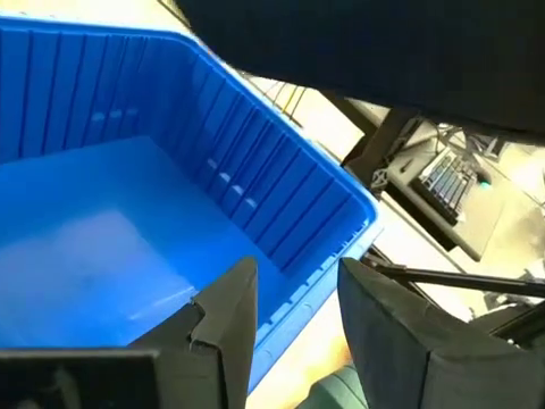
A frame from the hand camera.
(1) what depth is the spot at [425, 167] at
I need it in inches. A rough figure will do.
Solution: around 42 inches
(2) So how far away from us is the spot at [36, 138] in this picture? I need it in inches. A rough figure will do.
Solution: around 19 inches
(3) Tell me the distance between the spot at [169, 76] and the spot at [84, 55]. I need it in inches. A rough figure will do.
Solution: around 6 inches
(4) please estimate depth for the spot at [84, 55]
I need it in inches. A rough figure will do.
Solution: around 18 inches
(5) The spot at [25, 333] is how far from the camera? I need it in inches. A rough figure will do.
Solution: around 14 inches
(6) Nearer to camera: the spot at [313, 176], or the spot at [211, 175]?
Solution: the spot at [313, 176]
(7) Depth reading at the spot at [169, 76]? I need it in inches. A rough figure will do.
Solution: around 23 inches
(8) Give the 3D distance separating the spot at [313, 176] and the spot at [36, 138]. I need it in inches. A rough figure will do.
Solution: around 15 inches
